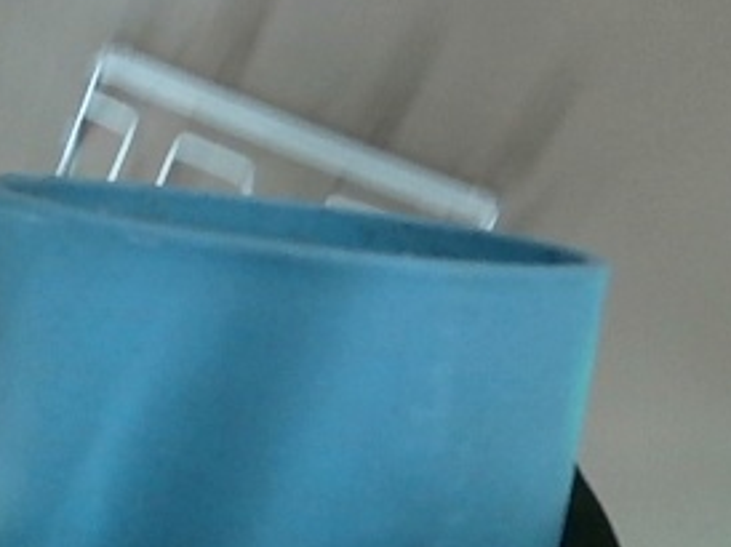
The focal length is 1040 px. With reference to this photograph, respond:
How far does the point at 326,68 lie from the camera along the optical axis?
0.524m

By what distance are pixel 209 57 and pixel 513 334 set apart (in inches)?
17.35

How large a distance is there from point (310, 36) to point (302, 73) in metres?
0.022

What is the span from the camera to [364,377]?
10.4 centimetres

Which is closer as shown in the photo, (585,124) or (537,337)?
(537,337)

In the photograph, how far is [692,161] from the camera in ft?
1.801

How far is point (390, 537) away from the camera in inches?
4.35

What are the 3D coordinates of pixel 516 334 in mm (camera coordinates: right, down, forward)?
(16, 6, 109)

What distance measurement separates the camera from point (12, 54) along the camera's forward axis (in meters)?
0.528

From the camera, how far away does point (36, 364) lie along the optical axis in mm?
108

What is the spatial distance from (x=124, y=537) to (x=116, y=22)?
44.5 cm

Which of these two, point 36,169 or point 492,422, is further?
point 36,169

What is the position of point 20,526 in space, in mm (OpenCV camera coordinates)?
(-37, 27, 113)

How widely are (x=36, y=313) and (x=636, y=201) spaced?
1.629ft

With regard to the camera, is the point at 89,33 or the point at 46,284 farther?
the point at 89,33

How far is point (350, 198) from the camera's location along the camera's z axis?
576 millimetres

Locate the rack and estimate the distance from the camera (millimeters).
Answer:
(268, 142), 554 millimeters

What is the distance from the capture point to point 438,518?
0.367 ft
